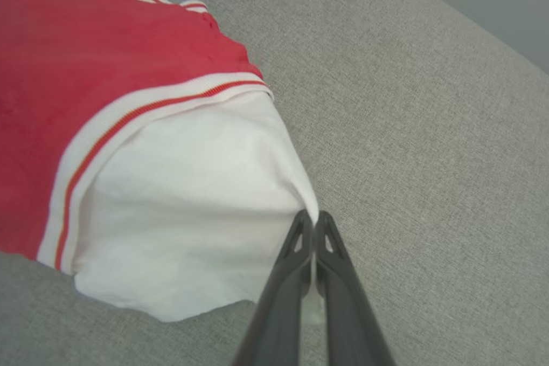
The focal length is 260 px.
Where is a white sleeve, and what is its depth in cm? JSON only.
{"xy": [199, 192], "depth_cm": 10.9}
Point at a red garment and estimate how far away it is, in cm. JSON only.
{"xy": [58, 57], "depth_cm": 12.3}
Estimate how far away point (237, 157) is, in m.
0.111
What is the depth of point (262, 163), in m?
0.111
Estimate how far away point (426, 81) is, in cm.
20.8
